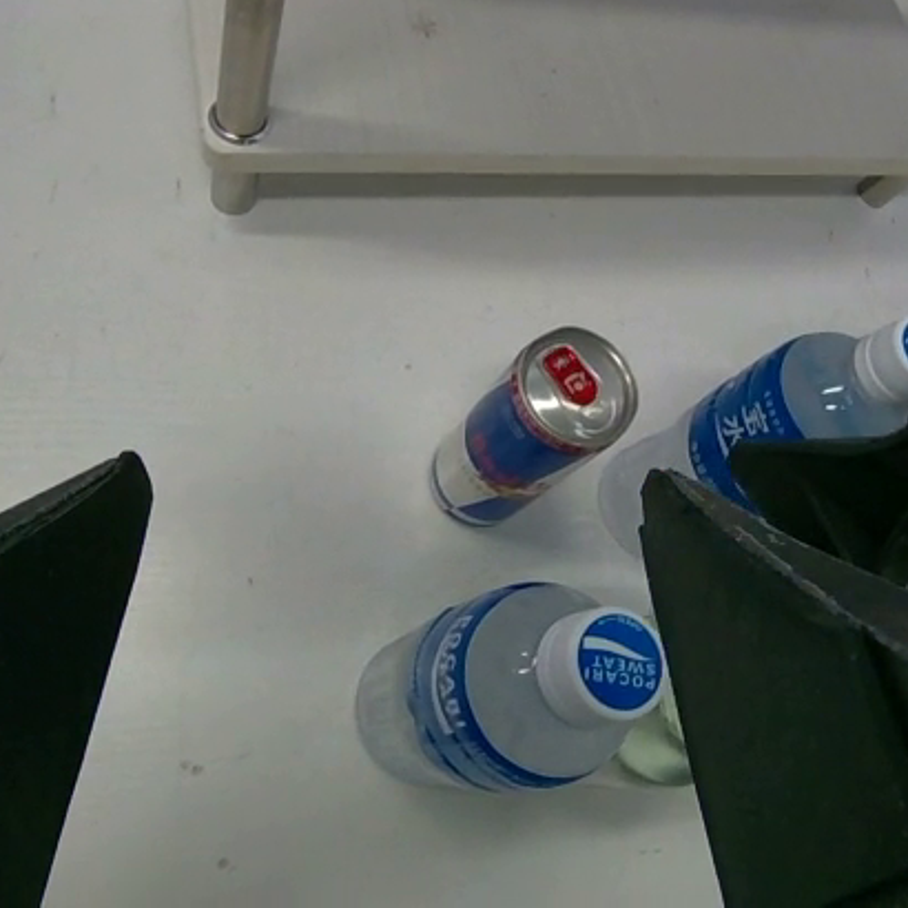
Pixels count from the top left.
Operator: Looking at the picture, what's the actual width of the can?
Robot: 46 mm
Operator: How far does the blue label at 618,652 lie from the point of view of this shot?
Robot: 228 mm
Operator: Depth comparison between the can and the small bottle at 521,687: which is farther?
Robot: the can
